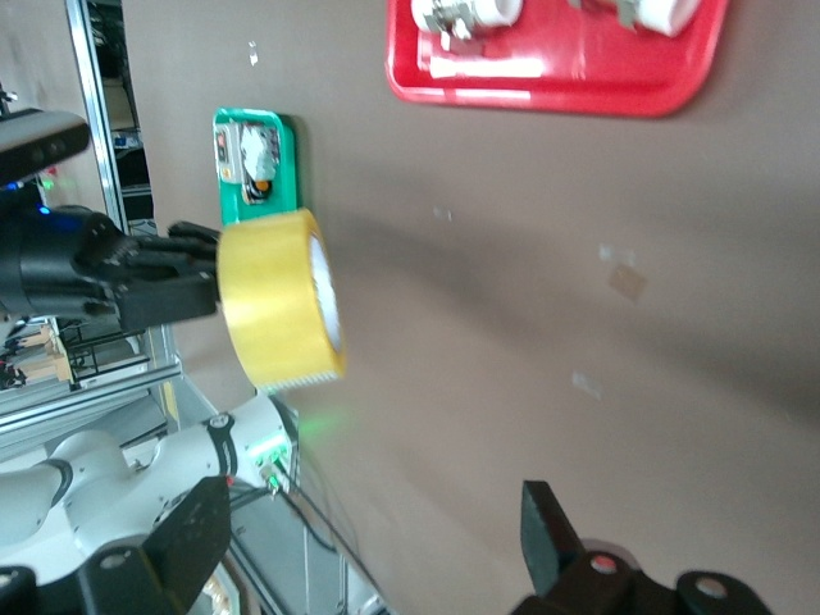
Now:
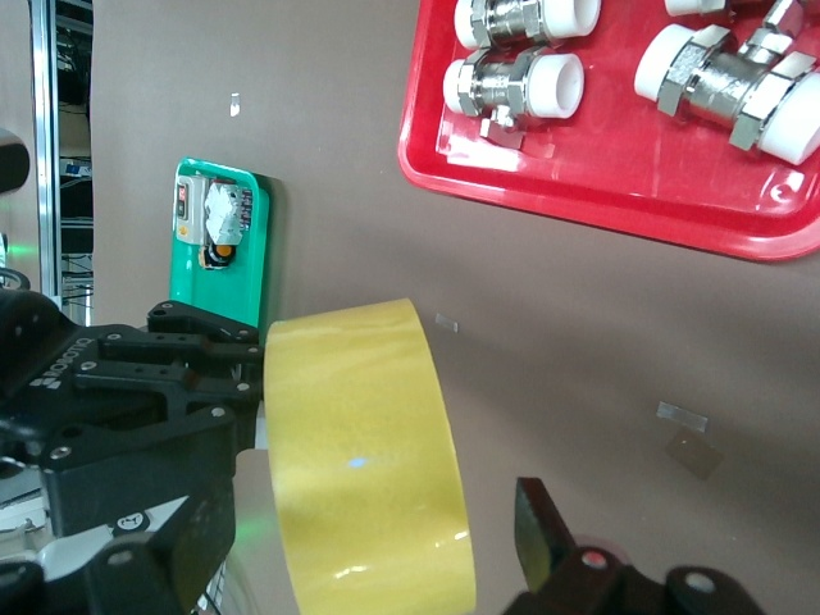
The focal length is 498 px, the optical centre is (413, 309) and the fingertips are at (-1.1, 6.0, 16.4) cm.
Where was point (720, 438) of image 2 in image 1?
[645, 265]
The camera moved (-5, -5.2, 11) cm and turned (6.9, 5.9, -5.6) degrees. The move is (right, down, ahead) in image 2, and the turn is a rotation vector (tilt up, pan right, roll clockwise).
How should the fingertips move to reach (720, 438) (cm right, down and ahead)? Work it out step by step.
Same point in image 1: (645, 265)
Lens distortion: small
Without the rotation = (645, 265) rotated by (-6.9, -5.9, 5.6) degrees = (585, 345)
Parallax in x = 585 - 720 = -135 px
Pixels from centre = 585 - 413 = 172 px
Depth = (focal length * move right - pixels from centre * move ahead) / parallax = (498 * (-5) - 172 * 11) / (-135) = (-2490 - 1892) / (-135) = -4382 / (-135) = 32.5 cm
Right of the camera ≈ 20.4 cm
Down from the camera ≈ 8.5 cm
From the fingertips = (right, down, depth) - fingertips = (20.4, 8.5, 32.5) - (-1.1, 6.0, 16.4) = (21.5, 2.5, 16.1) cm
If I closed now, would that point be between the fingertips? no
